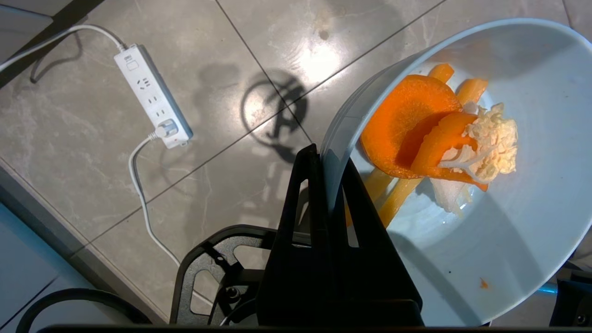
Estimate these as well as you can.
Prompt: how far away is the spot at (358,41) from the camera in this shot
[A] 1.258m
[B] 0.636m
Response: [B] 0.636m

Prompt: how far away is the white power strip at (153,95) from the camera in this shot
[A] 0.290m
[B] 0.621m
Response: [B] 0.621m

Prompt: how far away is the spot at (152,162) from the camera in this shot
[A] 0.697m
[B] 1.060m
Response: [A] 0.697m

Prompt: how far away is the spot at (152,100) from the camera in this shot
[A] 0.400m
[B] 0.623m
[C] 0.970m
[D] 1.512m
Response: [B] 0.623m

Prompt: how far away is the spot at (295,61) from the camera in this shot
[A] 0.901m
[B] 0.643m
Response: [B] 0.643m

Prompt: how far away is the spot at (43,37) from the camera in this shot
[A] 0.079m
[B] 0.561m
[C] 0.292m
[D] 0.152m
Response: [B] 0.561m

